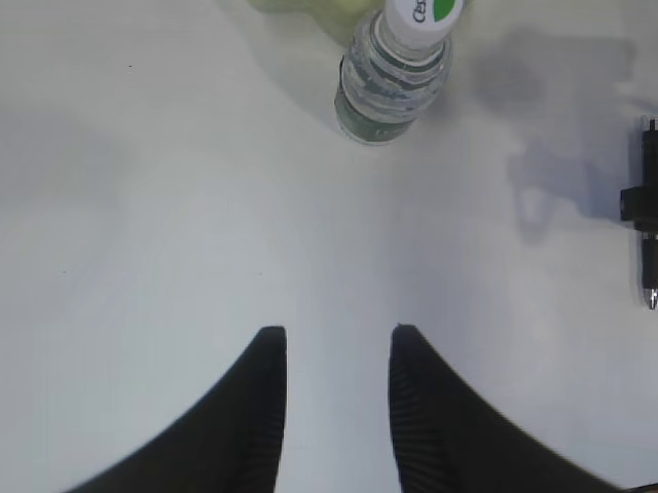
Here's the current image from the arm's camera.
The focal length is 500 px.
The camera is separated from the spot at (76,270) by 38.2 cm.
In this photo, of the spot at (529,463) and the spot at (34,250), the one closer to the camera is the spot at (529,463).
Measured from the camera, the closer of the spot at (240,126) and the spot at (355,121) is the spot at (355,121).
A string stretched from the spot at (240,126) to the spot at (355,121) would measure 10.2 cm.
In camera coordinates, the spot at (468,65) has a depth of 40.0 cm.
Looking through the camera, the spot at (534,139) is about 40.0 cm away.
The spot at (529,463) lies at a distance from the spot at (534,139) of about 37.3 cm.
